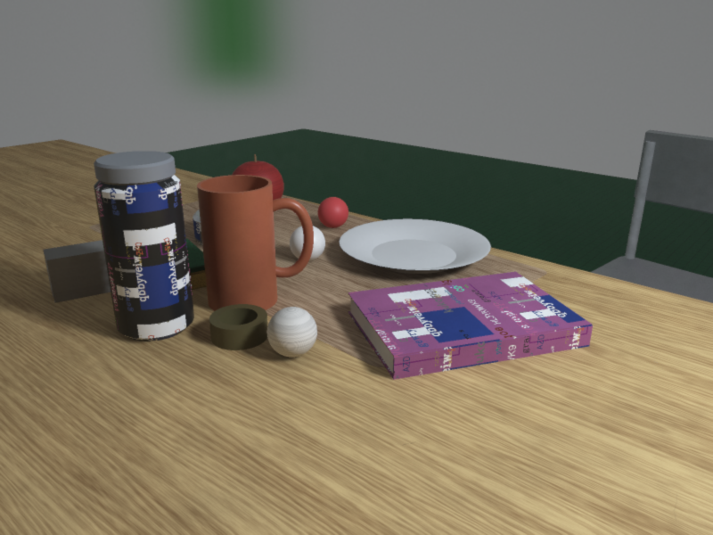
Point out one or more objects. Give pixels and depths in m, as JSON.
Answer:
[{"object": "ball", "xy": [291, 332], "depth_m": 0.467}, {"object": "mug", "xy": [245, 240], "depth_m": 0.532}]

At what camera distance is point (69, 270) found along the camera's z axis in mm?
577

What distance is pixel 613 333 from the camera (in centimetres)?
52.8

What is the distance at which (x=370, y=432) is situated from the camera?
40.1 centimetres

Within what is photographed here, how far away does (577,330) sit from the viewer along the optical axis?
1.630ft

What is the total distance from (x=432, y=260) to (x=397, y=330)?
20.2 centimetres

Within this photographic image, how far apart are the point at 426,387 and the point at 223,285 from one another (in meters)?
0.21

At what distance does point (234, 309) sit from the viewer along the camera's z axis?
1.733 feet

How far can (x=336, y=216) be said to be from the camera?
0.77 meters

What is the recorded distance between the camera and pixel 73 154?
1.22 metres

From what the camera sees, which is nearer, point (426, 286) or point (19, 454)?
point (19, 454)

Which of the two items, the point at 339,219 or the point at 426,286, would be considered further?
the point at 339,219

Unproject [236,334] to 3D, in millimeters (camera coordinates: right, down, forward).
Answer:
(-97, 54, 494)

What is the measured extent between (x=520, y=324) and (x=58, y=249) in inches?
17.25

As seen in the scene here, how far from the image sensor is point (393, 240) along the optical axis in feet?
2.42

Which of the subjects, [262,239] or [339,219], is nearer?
[262,239]

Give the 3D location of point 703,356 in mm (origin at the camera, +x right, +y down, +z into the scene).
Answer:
(281, 72, 494)

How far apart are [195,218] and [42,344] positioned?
0.839 feet
